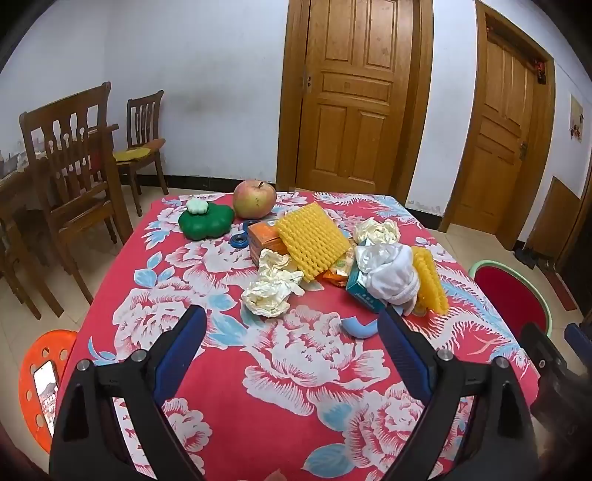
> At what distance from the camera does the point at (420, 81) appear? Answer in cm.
100.9 cm
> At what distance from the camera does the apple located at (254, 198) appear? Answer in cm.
35.1 cm
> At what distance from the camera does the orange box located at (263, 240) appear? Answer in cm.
25.5 cm
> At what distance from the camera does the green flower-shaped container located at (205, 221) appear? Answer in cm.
33.2 cm
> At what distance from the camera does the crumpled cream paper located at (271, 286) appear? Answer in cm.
21.5 cm
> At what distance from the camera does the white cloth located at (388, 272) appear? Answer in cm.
19.8 cm
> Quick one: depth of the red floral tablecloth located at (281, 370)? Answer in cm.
18.2 cm
